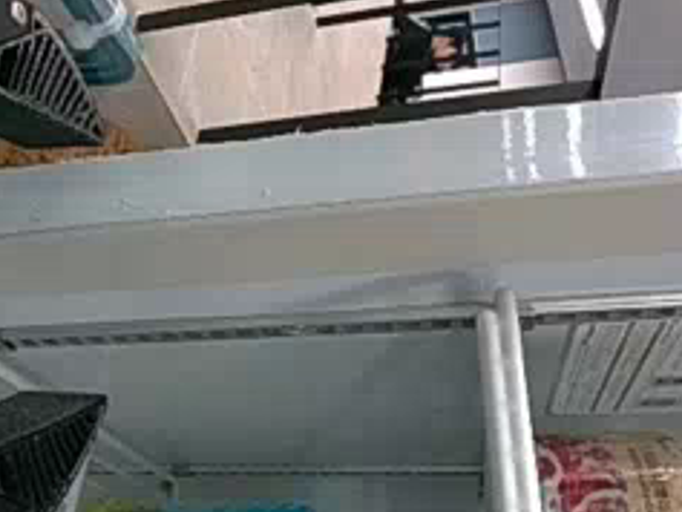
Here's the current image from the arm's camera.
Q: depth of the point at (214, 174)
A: Close to 26.1 centimetres.
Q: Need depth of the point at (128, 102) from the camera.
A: That's 119.3 centimetres.
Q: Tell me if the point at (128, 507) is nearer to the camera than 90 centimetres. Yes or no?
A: yes
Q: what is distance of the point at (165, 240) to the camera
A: Somewhere near 25.8 centimetres.
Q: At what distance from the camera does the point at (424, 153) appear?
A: Maybe 24.1 centimetres.
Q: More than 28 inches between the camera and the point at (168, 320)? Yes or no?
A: no
